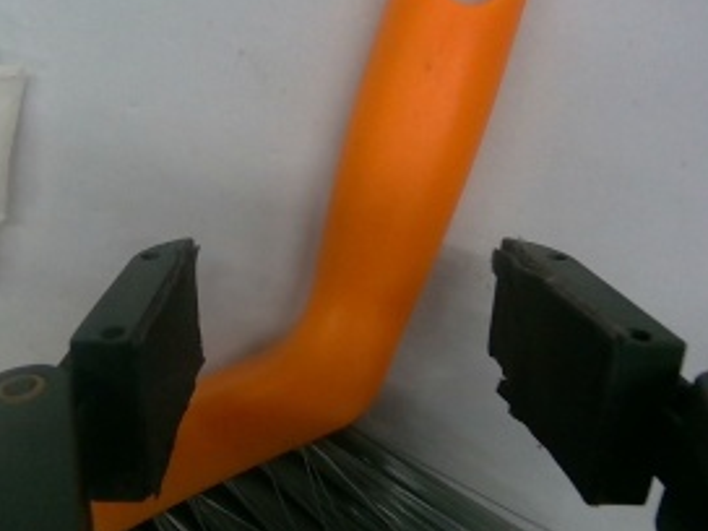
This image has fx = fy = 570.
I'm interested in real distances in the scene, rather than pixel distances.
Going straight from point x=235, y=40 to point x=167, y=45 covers 1.4 cm.
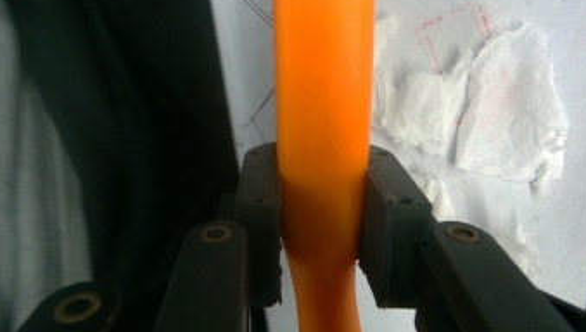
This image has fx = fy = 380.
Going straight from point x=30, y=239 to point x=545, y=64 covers 27.8 cm.
